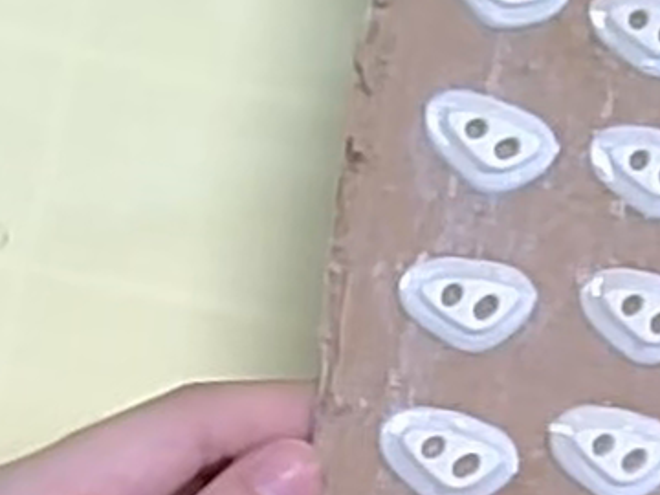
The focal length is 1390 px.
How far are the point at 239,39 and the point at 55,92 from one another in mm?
41

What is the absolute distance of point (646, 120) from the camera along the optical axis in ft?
0.89

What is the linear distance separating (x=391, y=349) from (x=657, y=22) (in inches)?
3.31

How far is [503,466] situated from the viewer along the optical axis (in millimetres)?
258

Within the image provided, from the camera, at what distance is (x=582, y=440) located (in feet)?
0.86

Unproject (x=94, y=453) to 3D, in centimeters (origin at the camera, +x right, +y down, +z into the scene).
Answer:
(-4.1, 3.6, 24.2)

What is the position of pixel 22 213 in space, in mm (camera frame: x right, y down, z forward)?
(-65, -7, 292)

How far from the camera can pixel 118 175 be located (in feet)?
0.97

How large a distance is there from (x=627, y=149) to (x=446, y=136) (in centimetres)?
3.7

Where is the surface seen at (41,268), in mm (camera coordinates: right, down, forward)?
(-61, 4, 292)

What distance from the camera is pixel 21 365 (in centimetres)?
29.0

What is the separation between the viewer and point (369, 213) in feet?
0.84

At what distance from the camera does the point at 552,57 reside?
268 mm

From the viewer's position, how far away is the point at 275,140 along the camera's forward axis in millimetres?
301

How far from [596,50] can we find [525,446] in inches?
3.06

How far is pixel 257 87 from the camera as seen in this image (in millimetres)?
302
